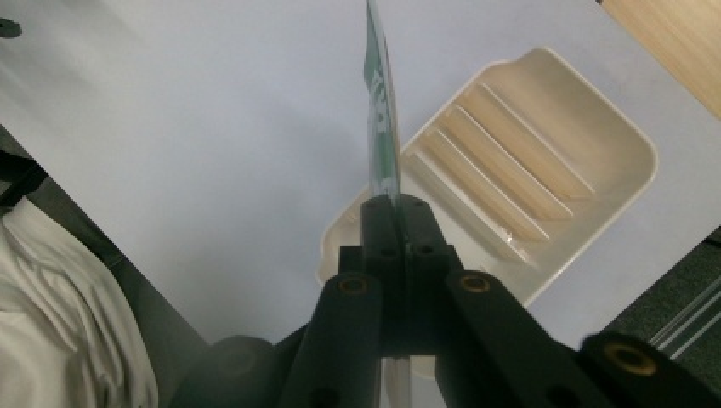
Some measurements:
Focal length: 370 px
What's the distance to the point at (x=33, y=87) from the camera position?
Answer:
Roughly 38.3 cm.
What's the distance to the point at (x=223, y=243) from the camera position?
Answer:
Roughly 37.3 cm.
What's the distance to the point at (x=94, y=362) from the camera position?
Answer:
Roughly 44.3 cm.
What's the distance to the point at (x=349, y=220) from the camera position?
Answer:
Roughly 34.7 cm.
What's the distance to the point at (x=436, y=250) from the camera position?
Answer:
Roughly 8.6 cm.
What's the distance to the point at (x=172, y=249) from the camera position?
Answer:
Roughly 37.9 cm.
